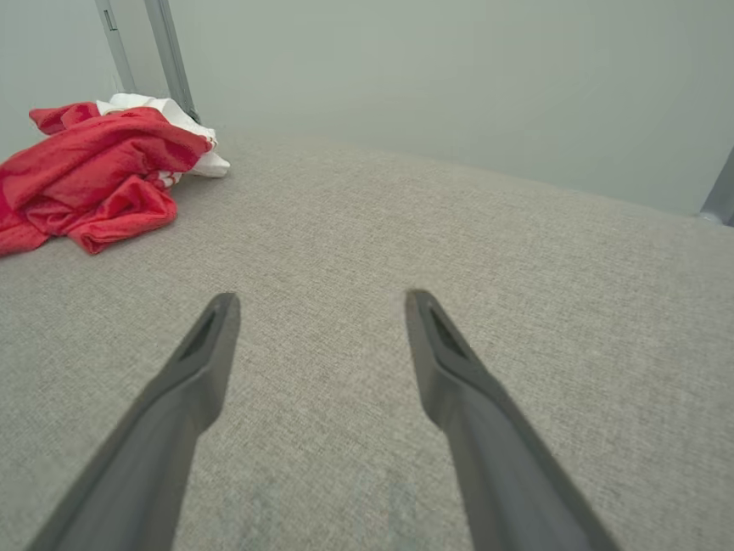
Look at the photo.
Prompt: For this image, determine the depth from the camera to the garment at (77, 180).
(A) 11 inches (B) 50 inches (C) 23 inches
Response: A

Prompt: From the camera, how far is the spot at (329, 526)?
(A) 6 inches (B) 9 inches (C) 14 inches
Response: A

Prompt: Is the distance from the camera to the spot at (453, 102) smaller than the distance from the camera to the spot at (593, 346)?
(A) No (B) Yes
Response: A

